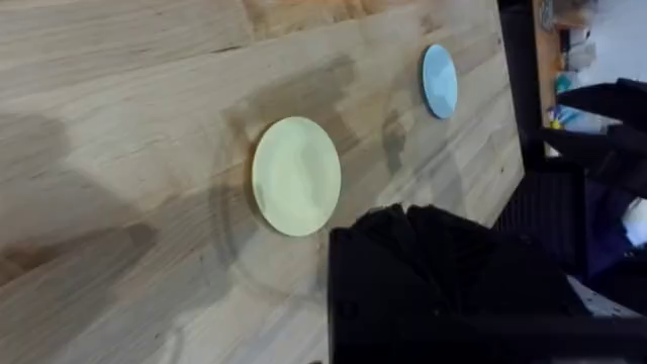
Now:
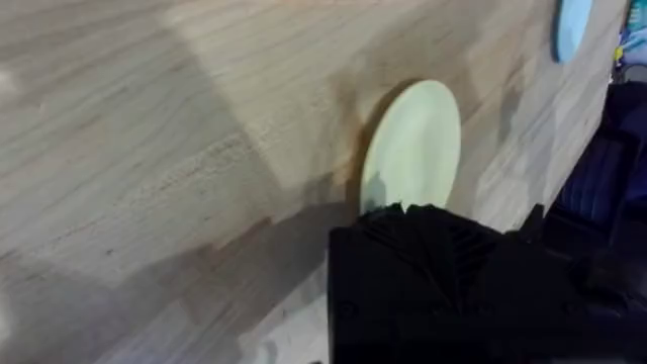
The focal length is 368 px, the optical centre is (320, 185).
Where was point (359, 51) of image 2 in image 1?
[242, 98]
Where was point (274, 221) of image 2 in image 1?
[189, 191]
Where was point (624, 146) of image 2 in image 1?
[572, 198]
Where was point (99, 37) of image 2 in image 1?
[89, 83]
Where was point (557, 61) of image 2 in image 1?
[436, 117]
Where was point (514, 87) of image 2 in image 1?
[393, 132]
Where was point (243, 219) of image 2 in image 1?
[167, 185]
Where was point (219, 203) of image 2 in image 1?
[151, 172]
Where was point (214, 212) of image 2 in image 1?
[148, 177]
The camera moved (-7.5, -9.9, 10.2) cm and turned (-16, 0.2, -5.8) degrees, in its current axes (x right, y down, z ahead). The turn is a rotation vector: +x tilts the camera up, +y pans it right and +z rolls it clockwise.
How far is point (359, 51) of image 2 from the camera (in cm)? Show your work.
Match in image 1: (242, 98)
Lens distortion: small
Corrected for the turn = (242, 98) rotated by (16, -0.2, 5.8) degrees = (247, -30)
Disparity in x = 247 - 359 = -112 px
Pixels from centre = 247 - 320 = -73 px
Depth = (focal length × move right - pixels from centre × move ahead) / disparity = (368 × (-7.5) - (-73) × 10.2) / (-112) = (-2760 - (-744.6)) / (-112) = -2015.4 / (-112) = 18.0 cm
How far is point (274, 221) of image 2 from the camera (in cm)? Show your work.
Match in image 1: (189, 191)
Lens distortion: small
Corrected for the turn = (189, 191) rotated by (16, -0.2, 5.8) degrees = (188, 72)
Disparity in y = 72 - 221 = -149 px
Pixels from centre = 72 - 185 = -113 px
Depth = (focal length × move down - pixels from centre × move ahead) / disparity = (368 × (-9.9) - (-113) × 10.2) / (-149) = (-3643.2 - (-1152.6)) / (-149) = -2490.6 / (-149) = 16.7 cm
